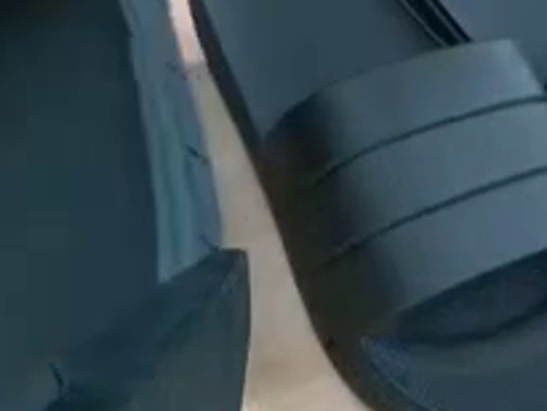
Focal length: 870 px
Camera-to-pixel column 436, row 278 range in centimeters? Around 24.9 centimetres
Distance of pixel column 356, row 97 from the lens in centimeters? Around 26.7 centimetres
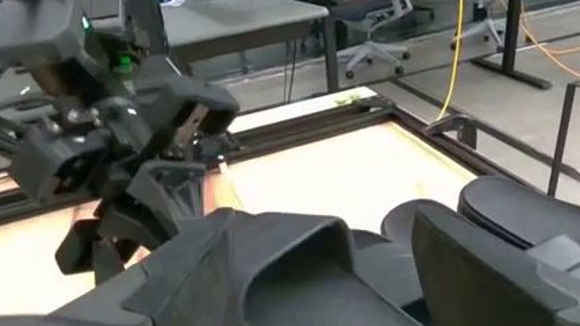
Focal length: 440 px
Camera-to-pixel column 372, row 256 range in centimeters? Around 33.5 centimetres
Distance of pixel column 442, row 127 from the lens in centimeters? Around 67.5 centimetres
